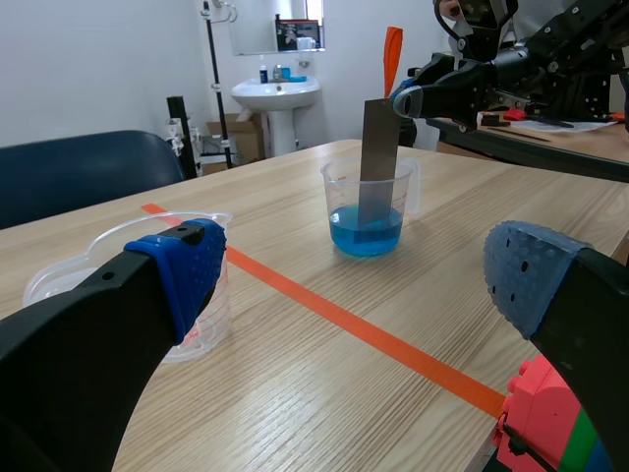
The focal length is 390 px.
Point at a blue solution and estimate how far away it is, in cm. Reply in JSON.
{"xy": [376, 238], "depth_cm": 39.5}
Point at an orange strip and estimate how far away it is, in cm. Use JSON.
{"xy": [468, 388], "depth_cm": 24.8}
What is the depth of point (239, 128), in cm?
259.1
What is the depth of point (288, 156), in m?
0.81
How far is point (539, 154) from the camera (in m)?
0.77
